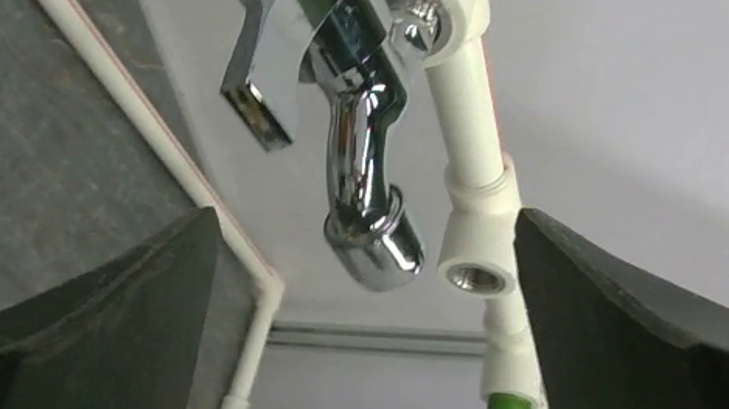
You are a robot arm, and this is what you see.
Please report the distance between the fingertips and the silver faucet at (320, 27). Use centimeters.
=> 4.7 centimeters
